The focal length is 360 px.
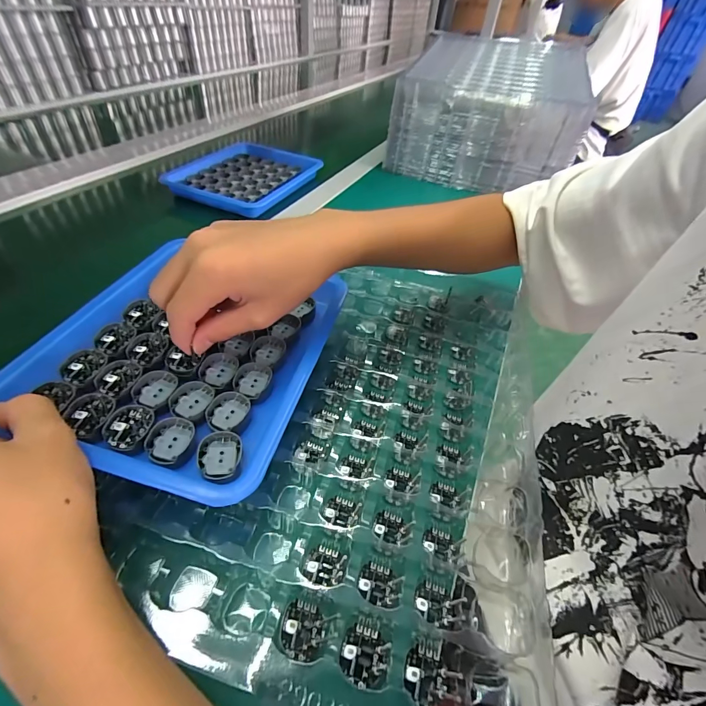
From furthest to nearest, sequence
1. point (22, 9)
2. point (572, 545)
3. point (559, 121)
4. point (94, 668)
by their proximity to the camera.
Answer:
point (22, 9) → point (559, 121) → point (572, 545) → point (94, 668)

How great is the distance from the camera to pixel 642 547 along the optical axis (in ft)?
0.790

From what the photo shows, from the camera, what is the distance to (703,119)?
0.200m

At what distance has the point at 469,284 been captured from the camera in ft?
1.260

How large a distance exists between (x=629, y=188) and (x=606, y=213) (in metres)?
0.019

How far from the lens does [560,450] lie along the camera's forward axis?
0.263 m

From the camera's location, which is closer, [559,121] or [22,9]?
[559,121]

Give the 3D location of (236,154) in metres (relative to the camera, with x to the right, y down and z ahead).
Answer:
(-0.202, -0.344, 0.627)

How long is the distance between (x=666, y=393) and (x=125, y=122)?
1.223m

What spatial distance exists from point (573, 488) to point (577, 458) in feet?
0.085

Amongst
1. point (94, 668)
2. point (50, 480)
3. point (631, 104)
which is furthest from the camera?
point (631, 104)

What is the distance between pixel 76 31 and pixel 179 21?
0.929ft

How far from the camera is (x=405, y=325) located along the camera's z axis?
36.9cm

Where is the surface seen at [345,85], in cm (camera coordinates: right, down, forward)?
(-2.4, -87.8, 118.9)

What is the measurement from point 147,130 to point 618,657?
135.4 centimetres

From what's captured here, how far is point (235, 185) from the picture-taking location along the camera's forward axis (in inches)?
21.70

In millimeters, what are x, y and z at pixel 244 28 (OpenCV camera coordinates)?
(-352, -1050, 1170)

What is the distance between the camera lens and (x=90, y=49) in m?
0.809

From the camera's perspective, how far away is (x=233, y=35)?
1.133 meters

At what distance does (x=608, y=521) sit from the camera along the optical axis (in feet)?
0.837

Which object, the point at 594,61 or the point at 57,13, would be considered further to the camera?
the point at 594,61

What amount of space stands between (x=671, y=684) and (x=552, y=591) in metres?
0.073

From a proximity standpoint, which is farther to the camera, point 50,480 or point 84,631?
point 50,480
